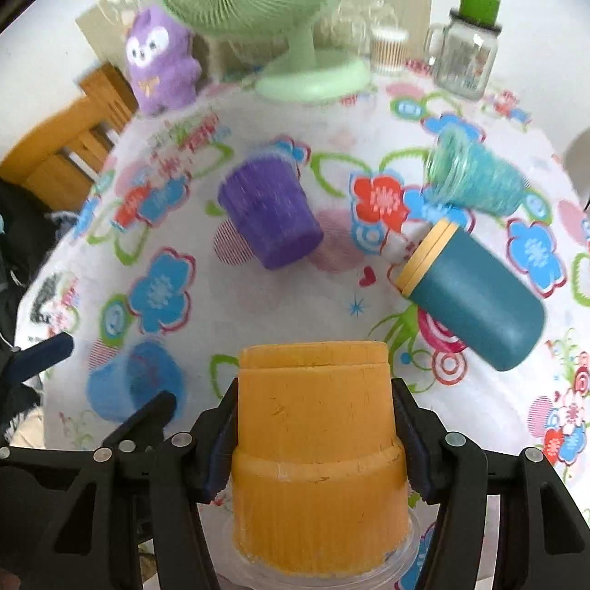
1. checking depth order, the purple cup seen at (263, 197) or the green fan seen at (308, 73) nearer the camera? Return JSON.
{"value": "purple cup"}
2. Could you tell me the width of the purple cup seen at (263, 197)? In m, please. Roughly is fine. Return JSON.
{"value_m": 0.06}
